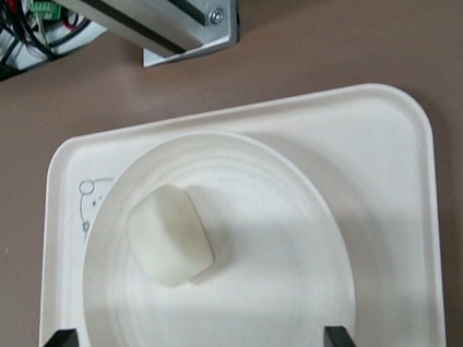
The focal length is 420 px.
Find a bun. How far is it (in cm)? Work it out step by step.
Position in the image: (167, 235)
Endpoints: (148, 195), (187, 280)
Span in pixels = sqrt((187 - 148)^2 + (280 - 195)^2) = 94 px
Real span ≈ 6.0 cm
Depth = focal length * real span / span in pixels = 420 * 6.0 / 94 = 26.8 cm
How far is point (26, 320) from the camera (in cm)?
38.1
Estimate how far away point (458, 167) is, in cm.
21.6
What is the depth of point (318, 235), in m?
0.246
